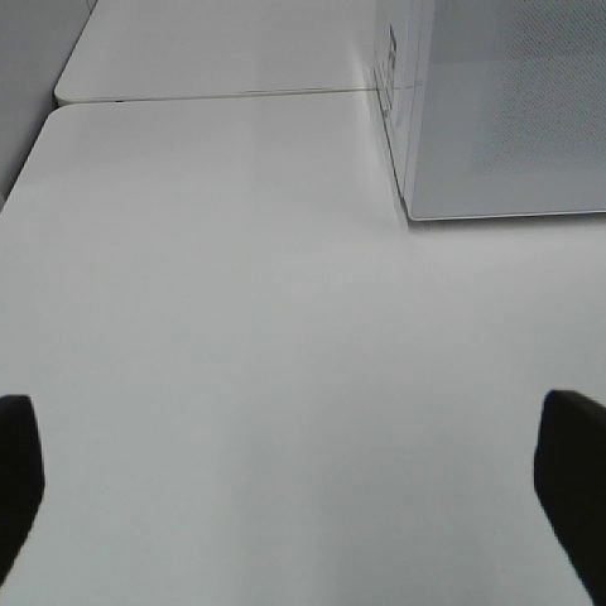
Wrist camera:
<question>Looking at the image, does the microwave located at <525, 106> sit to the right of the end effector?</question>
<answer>yes</answer>
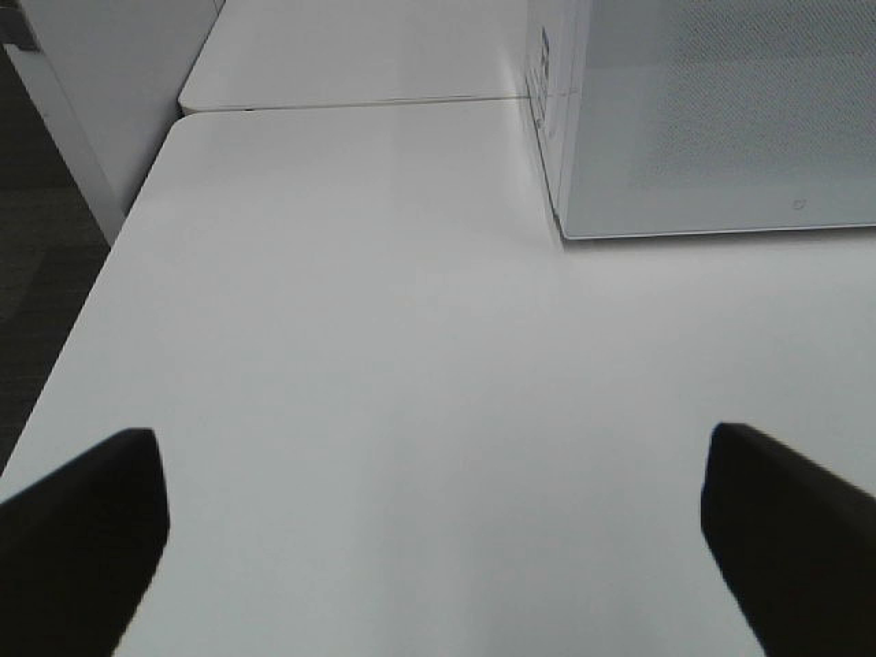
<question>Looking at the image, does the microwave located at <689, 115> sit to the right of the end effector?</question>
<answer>yes</answer>
